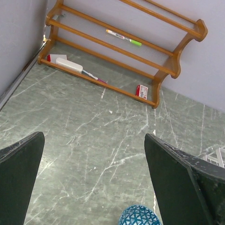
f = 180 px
How much space is there between your fingertips and the blue bowl at (138, 217)? Reply in plain English.
I'd put it at 38.3 centimeters.
